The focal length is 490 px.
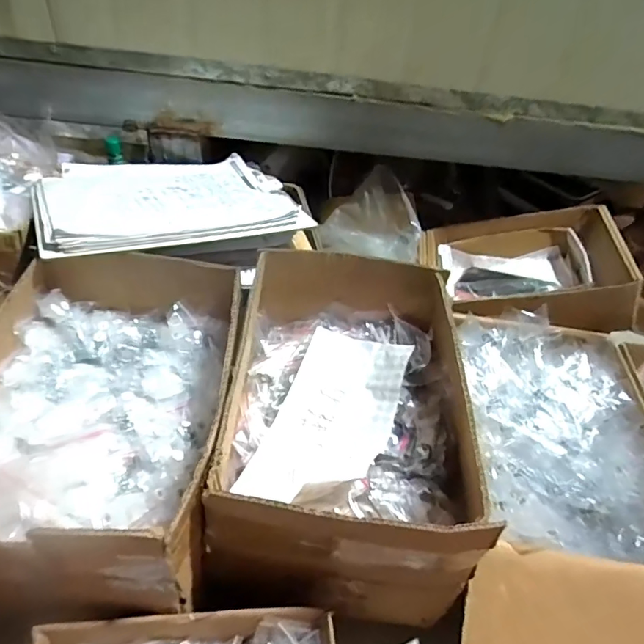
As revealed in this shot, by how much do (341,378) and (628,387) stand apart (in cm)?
39.5

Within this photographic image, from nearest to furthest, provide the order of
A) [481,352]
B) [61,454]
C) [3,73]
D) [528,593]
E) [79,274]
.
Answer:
[61,454] → [528,593] → [79,274] → [481,352] → [3,73]

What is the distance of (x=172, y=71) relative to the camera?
697 millimetres

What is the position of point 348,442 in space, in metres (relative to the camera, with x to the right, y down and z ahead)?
(0.026, 0.118, 0.480)

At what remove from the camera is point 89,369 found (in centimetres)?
54.7

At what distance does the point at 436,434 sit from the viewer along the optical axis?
517 millimetres

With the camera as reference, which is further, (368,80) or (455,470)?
(368,80)

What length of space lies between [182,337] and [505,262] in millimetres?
631

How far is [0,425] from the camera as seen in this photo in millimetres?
463

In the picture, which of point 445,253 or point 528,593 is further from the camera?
point 445,253

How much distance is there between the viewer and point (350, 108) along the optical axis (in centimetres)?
75.1

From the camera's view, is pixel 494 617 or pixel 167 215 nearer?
pixel 494 617

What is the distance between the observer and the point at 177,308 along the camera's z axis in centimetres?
56.5

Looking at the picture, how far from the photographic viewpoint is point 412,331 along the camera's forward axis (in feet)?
1.953

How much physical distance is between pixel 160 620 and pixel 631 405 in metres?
0.586

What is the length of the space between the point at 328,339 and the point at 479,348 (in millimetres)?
211

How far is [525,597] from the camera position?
475 millimetres

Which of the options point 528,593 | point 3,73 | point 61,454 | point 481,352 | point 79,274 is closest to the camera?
point 61,454

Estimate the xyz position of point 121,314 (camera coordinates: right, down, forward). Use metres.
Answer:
(-0.246, -0.009, 0.601)

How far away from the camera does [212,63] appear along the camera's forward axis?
2.252 ft

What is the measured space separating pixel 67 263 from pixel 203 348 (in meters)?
0.182

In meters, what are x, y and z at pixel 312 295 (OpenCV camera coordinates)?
(-0.013, -0.034, 0.621)

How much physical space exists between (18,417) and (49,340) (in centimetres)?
10.7
